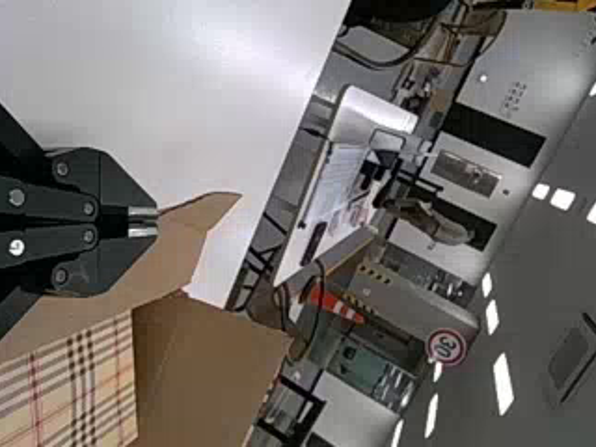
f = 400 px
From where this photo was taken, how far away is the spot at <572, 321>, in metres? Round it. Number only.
4.0
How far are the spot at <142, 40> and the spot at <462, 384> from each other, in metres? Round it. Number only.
7.7
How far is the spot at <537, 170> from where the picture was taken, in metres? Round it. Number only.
9.2
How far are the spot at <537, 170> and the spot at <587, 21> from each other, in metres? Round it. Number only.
3.3
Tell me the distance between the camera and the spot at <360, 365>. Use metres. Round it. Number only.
11.1
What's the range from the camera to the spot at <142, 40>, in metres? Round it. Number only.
0.3
